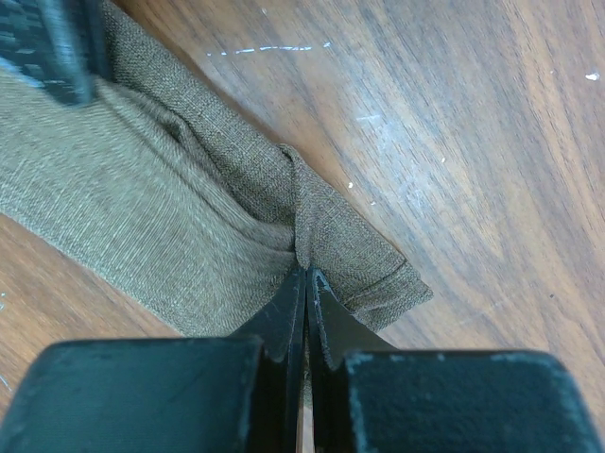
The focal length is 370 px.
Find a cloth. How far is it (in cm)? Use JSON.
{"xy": [147, 183], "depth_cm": 13.5}
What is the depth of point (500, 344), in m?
0.174
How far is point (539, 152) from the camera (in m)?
0.146
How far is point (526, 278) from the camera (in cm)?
16.3
